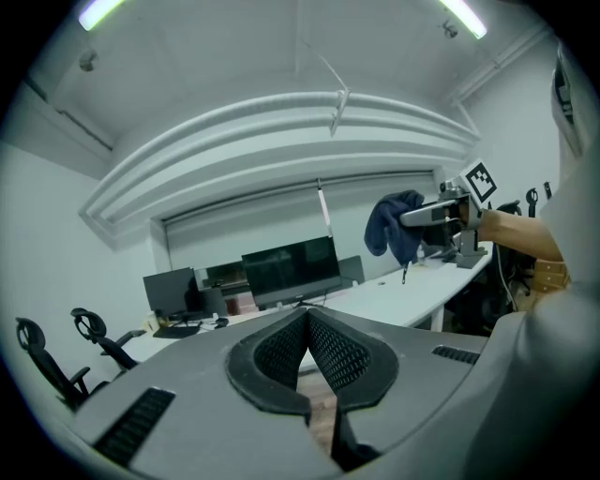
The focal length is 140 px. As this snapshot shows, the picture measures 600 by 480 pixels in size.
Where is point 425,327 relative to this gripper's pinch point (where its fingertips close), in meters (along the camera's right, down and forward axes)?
(0.618, 0.407, 0.416)

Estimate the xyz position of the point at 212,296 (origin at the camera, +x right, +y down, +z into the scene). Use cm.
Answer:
(-73.9, 46.7, 98.0)

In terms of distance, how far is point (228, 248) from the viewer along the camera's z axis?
4.260 ft

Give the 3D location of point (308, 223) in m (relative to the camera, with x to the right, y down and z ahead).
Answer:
(0.048, -0.152, 1.386)

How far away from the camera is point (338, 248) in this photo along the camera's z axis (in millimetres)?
1401

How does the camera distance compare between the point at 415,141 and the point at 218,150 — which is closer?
the point at 218,150

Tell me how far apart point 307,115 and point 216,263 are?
59.54 inches

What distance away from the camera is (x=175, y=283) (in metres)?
0.871

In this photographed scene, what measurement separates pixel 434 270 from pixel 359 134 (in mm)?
1356

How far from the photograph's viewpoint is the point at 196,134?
0.711m

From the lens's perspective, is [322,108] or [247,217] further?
[247,217]

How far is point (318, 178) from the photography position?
1.363 m

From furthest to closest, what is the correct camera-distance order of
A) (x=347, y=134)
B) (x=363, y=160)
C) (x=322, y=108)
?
1. (x=363, y=160)
2. (x=347, y=134)
3. (x=322, y=108)

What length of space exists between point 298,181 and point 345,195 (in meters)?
0.512

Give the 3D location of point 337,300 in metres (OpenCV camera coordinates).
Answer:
(0.239, 0.447, 0.965)

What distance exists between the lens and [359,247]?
142.0 cm

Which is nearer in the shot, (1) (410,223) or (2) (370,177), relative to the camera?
(1) (410,223)

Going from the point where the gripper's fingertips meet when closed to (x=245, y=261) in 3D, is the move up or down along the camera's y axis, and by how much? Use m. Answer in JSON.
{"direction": "down", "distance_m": 0.095}

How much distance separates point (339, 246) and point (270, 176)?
3.053ft

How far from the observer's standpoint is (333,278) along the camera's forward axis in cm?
95.6

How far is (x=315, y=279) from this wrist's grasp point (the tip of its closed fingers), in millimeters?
864

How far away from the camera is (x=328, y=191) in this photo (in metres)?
1.420

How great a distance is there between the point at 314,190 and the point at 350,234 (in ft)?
1.917

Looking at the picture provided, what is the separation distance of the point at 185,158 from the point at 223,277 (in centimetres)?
118.5

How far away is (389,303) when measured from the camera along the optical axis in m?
0.723

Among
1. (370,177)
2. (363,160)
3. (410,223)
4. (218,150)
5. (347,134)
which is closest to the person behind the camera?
(410,223)

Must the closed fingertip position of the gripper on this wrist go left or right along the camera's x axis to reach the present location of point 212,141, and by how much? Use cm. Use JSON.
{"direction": "left", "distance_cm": 64.9}
